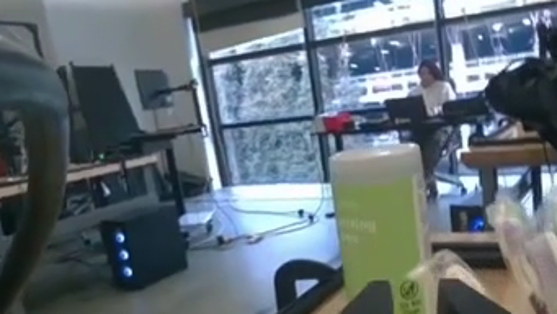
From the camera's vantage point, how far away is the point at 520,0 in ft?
13.559

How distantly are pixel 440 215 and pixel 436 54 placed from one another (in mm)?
1548

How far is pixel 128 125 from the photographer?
4.284 meters

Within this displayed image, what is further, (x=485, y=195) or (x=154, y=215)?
(x=154, y=215)

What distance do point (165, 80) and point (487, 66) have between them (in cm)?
269.0

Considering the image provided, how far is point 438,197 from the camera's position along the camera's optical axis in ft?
13.139

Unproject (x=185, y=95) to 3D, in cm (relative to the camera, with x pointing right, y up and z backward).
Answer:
(-76.6, 51.1, -480.8)

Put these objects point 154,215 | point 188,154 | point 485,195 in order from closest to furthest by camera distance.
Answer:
point 485,195
point 154,215
point 188,154

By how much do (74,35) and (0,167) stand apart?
1.935 meters

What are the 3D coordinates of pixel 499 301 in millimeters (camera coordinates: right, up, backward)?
(278, -182, -621)

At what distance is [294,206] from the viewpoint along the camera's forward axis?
5.221 m

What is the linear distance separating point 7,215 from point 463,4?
12.047 ft

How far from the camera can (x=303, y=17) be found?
5237mm

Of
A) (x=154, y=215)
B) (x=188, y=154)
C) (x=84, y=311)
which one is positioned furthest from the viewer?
(x=188, y=154)

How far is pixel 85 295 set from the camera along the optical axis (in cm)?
379.1

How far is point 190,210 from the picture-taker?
16.925ft

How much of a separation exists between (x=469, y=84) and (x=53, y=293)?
362.8cm

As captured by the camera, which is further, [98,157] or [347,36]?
[347,36]

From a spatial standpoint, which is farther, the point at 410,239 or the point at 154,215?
the point at 154,215

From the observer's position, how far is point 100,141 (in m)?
4.075

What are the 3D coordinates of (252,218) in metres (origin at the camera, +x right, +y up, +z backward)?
(-0.224, -0.577, -5.024)

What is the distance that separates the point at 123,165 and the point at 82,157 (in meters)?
0.302

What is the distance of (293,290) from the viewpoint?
78.7 cm
